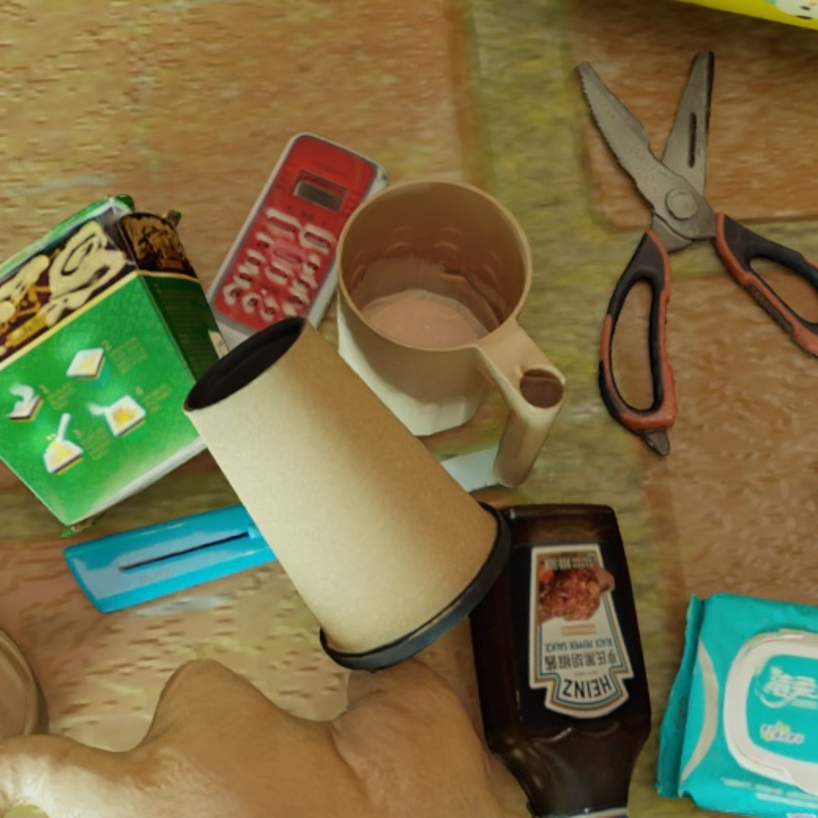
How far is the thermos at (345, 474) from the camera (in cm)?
59.0
